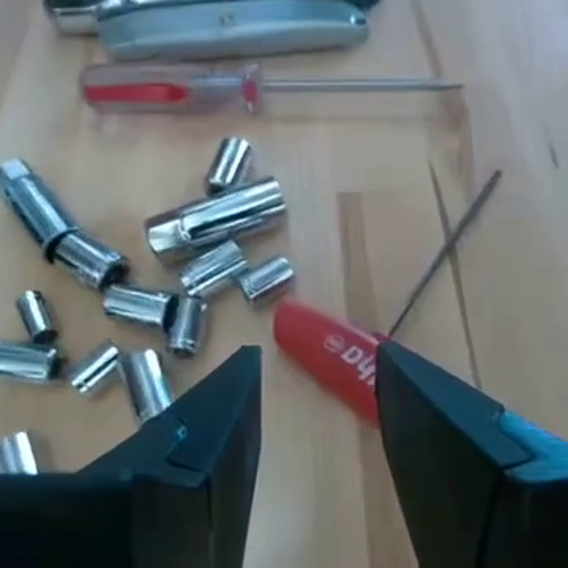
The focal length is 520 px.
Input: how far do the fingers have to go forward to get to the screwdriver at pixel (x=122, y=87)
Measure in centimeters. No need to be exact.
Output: 17
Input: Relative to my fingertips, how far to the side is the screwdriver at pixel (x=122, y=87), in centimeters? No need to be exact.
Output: 9 left
